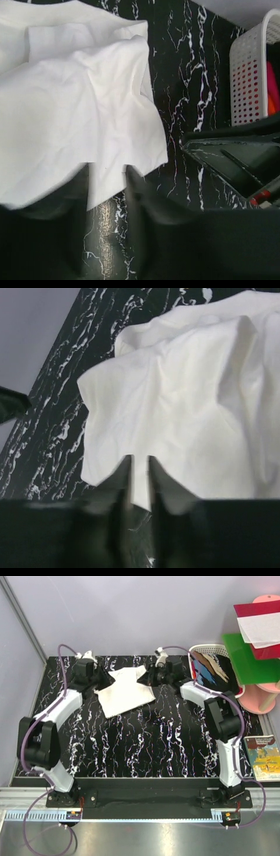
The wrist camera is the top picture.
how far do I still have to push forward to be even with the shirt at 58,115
approximately 87 mm
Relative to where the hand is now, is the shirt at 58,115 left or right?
left
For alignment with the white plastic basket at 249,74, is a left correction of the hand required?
no
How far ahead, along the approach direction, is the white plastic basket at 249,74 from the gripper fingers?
approximately 312 mm
